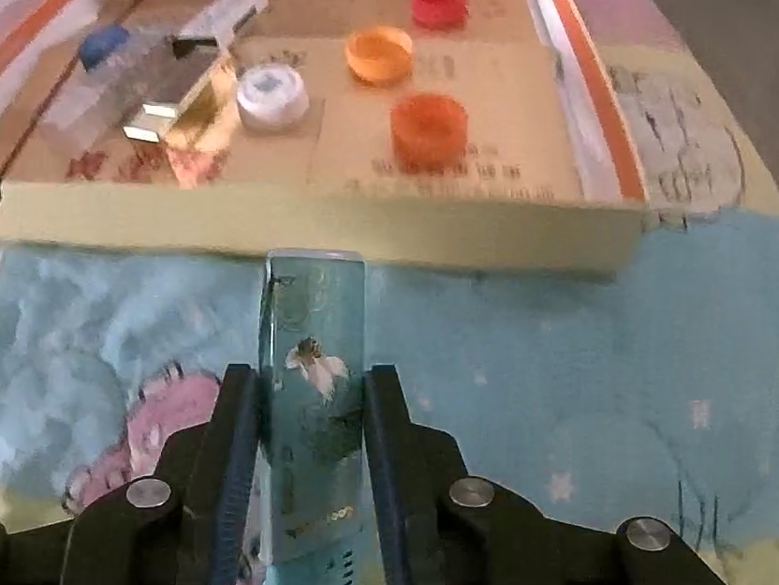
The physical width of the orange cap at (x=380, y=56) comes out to 30 mm.
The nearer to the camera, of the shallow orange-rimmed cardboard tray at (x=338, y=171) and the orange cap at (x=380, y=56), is the shallow orange-rimmed cardboard tray.
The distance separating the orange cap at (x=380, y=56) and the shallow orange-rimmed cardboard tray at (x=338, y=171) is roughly 69 mm.
